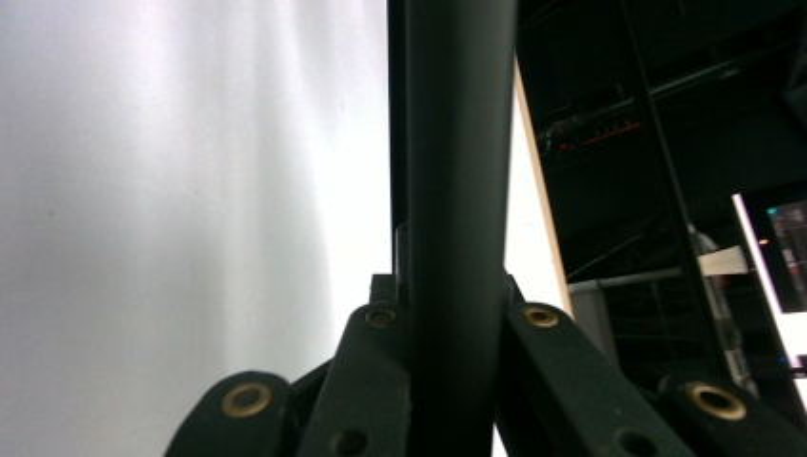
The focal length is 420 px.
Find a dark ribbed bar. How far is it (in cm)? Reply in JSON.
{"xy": [461, 31], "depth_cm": 4.8}
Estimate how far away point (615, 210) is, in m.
1.726
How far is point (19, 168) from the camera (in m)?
0.111
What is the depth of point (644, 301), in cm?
153.4
